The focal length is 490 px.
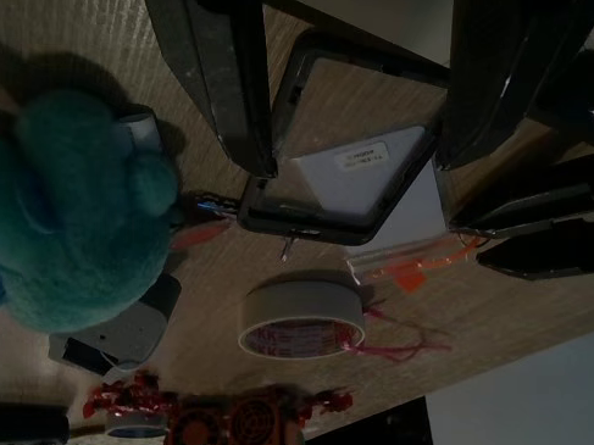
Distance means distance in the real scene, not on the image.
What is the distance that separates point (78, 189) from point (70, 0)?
0.061 metres

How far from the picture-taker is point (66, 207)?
17.4cm

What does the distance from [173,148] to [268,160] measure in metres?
0.117

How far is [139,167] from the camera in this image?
0.191 m

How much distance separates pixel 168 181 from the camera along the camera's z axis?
0.199 m

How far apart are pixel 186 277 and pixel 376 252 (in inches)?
4.86

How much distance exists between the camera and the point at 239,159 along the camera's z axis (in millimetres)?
92

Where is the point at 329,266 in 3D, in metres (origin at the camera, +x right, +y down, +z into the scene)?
(0.022, 0.029, 0.316)

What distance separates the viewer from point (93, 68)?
0.549 ft

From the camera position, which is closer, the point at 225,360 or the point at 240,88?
the point at 240,88

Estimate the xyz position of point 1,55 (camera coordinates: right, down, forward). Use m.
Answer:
(-0.097, -0.055, 0.162)

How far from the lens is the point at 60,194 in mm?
171

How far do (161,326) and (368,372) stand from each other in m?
0.306

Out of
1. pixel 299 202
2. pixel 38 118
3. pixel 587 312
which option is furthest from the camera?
pixel 587 312

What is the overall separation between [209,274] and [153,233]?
0.370ft

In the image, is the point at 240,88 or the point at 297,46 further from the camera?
the point at 297,46

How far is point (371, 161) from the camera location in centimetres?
21.9

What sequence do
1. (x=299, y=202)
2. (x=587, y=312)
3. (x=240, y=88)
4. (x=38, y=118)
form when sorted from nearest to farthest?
(x=240, y=88), (x=38, y=118), (x=299, y=202), (x=587, y=312)

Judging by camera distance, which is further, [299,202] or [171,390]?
[171,390]

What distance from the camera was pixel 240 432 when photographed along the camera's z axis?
533 millimetres

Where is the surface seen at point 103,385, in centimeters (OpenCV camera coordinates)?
(-19.1, 16.1, 48.1)

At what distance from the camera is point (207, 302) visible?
353mm

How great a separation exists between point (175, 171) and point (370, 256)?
5.41 inches
